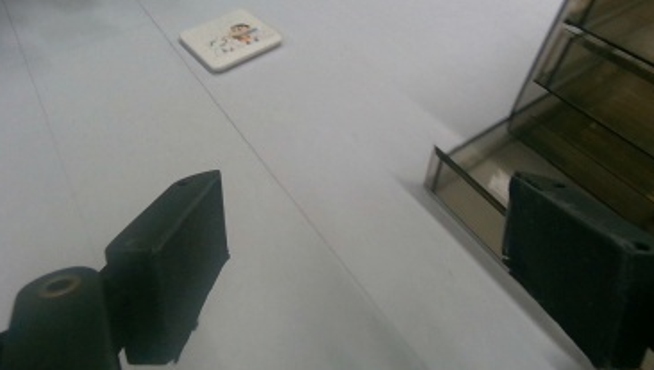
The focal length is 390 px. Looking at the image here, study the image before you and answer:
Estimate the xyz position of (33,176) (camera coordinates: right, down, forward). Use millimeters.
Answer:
(-159, -5, 210)

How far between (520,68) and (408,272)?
176mm

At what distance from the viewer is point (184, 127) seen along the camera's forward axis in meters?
0.231

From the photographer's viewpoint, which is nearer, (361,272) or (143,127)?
(361,272)

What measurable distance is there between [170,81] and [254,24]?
7.8 centimetres

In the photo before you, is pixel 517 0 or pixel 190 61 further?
pixel 517 0

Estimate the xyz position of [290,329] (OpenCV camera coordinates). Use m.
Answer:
(-0.015, 0.059, 0.161)

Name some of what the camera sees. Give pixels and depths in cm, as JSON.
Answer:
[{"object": "tile", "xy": [231, 38], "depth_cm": 27.5}, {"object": "drawer box", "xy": [595, 93], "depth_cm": 17.1}]

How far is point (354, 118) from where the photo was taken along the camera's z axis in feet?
0.763

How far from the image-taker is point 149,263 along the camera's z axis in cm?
6.4

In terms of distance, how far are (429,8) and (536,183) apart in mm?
267

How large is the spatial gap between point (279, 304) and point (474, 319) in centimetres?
8.2

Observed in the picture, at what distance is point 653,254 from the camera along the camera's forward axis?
0.204 ft

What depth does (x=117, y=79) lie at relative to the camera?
0.848 ft

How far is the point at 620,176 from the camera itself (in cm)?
19.4

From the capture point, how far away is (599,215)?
73mm

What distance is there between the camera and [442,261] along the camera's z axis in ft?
0.582

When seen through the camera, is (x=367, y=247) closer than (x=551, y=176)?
Yes
